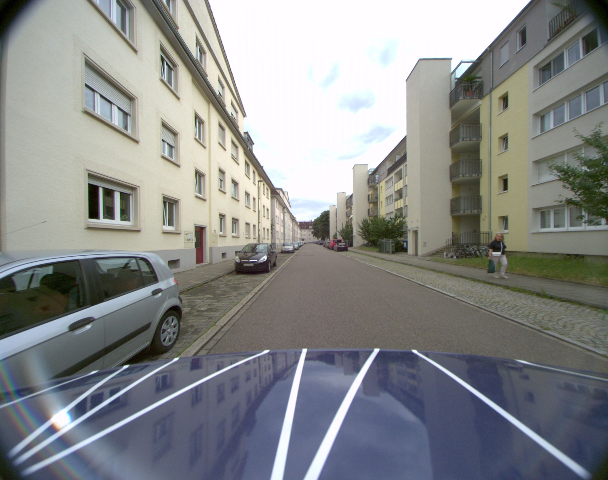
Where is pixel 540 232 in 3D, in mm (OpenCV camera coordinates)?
(13740, -567, 12456)

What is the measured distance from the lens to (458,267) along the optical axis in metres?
11.5

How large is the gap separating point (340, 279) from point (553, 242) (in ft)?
40.3

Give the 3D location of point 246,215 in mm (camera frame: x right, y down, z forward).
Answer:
(-5760, -2685, 21055)

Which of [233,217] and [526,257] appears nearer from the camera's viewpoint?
[526,257]

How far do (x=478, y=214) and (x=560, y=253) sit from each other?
6053 millimetres

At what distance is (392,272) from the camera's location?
11151mm

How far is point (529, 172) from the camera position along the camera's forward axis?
12.8m

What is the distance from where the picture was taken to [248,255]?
1072 centimetres

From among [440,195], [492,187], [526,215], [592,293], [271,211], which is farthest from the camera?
[271,211]

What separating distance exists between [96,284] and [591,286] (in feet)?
39.3

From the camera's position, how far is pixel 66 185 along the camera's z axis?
17.2 ft

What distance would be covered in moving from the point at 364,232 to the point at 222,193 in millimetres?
24542

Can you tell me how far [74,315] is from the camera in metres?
1.92

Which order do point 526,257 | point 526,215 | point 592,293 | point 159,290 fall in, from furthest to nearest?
point 526,215
point 526,257
point 592,293
point 159,290

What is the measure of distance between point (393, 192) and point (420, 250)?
1817cm

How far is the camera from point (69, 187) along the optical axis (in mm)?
5302

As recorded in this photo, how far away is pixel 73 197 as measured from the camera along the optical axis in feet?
17.6

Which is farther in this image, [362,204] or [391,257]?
[362,204]

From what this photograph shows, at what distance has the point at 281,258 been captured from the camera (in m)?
20.1

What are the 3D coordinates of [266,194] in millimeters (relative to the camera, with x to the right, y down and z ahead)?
(-5593, -6832, 30509)

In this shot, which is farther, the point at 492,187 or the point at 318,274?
the point at 492,187

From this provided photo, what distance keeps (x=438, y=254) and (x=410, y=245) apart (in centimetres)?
269
